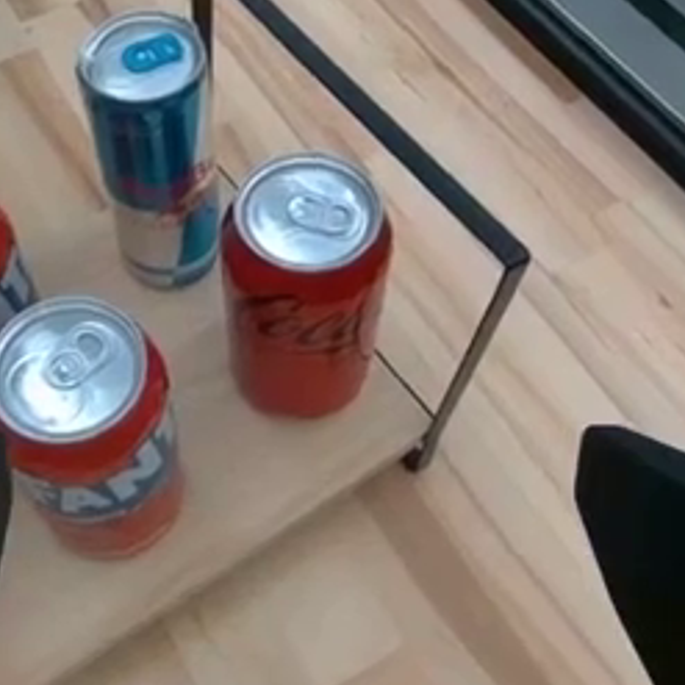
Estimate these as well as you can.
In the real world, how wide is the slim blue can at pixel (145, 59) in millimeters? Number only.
47
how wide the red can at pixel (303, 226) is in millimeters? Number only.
60
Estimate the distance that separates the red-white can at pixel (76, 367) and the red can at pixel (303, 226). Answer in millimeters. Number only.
97
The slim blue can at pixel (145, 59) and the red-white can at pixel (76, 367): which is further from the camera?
slim blue can
